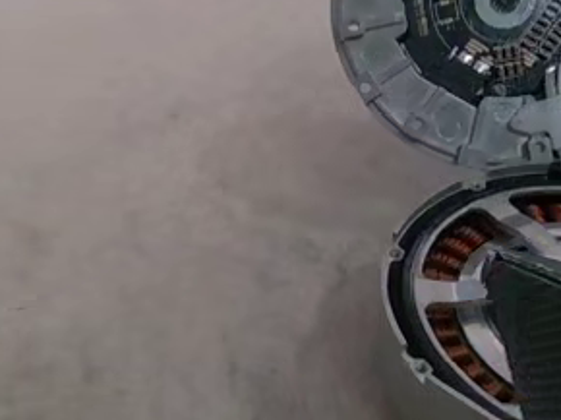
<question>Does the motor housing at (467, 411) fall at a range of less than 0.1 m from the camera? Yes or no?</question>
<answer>no</answer>
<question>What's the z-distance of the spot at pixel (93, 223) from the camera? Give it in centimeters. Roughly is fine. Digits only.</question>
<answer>23</answer>
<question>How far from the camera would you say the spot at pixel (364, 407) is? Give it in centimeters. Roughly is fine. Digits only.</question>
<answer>18</answer>
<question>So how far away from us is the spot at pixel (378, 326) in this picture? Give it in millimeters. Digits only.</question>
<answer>195</answer>
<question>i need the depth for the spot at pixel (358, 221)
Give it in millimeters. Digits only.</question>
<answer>223</answer>
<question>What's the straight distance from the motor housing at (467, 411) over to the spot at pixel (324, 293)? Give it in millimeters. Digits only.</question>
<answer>59</answer>
